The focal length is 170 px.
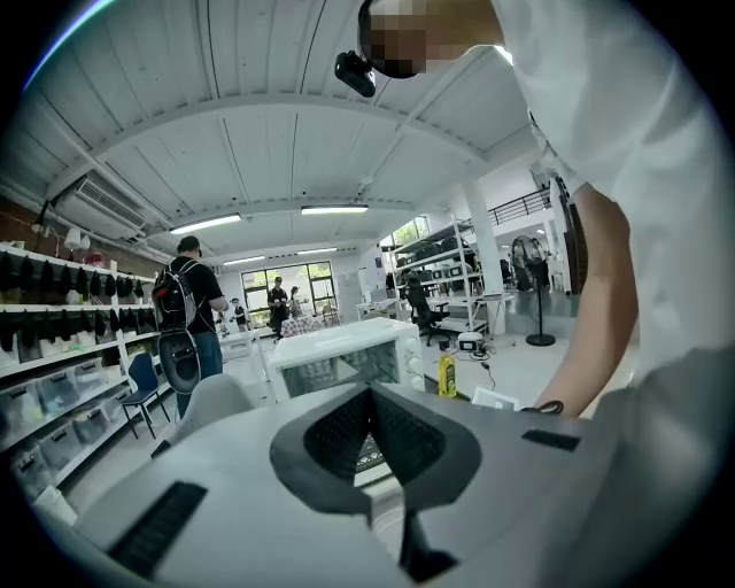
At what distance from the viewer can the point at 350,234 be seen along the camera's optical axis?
4766 millimetres

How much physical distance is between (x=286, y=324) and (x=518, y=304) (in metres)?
4.480

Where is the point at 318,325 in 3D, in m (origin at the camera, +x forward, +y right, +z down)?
(5.045, -1.413, 0.887)

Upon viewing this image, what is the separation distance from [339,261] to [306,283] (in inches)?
46.94

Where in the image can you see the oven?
(345, 356)

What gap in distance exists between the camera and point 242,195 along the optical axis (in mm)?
2235

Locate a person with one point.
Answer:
(208, 285)

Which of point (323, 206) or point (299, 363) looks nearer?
point (299, 363)

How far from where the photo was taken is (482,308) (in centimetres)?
282.6

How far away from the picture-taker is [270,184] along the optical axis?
221.1 cm

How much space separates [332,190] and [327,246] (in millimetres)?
2261

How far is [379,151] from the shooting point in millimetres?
1999

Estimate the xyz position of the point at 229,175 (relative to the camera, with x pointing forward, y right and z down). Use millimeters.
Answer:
(1699, -1854, -1642)

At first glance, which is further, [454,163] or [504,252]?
[504,252]

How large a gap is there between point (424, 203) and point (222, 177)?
149.10 inches

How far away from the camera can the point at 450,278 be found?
2778 millimetres

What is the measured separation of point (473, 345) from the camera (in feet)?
6.950

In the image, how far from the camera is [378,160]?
2.095 m

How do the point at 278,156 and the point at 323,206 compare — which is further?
the point at 323,206
